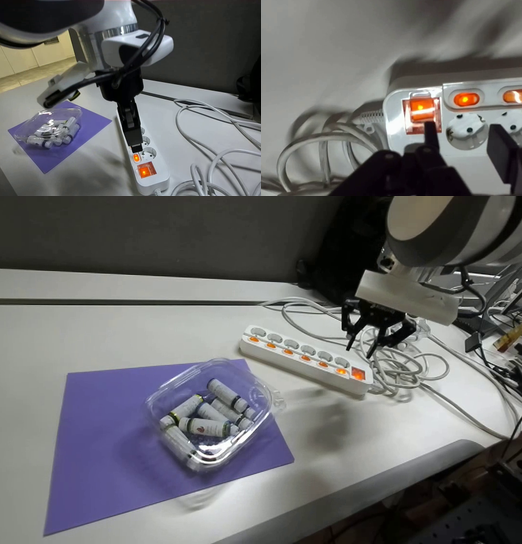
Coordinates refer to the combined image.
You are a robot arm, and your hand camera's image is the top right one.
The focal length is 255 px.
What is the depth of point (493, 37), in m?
0.235
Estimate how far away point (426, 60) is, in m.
0.247
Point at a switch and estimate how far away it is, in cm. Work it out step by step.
Pixel: (467, 99)
Endpoints: (453, 99), (479, 99)
Size in the image = 479 - 453 = 26 px
True size ≈ 2.3 cm
Distance = focal length · true size / size in the image = 255 · 2.3 / 26 = 22.6 cm
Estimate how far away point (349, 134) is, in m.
0.259
